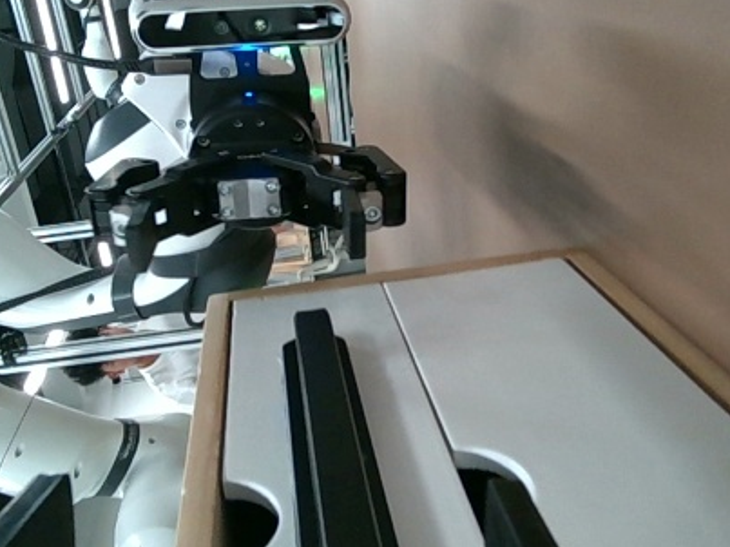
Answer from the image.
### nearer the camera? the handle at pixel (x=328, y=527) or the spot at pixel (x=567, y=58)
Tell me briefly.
The handle at pixel (x=328, y=527) is the nearer one.

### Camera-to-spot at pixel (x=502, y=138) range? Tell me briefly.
Its depth is about 50.2 centimetres.

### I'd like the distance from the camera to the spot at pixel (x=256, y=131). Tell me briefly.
That's 36.9 centimetres.

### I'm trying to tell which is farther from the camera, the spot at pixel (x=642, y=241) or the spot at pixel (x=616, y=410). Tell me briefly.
I'd go with the spot at pixel (x=642, y=241).

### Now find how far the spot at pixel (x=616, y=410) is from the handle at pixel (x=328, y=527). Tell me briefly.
Around 12.0 centimetres, point to point.

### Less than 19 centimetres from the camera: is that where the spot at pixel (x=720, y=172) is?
nope

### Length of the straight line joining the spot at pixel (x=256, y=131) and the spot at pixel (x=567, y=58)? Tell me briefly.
Looks like 17.0 centimetres.

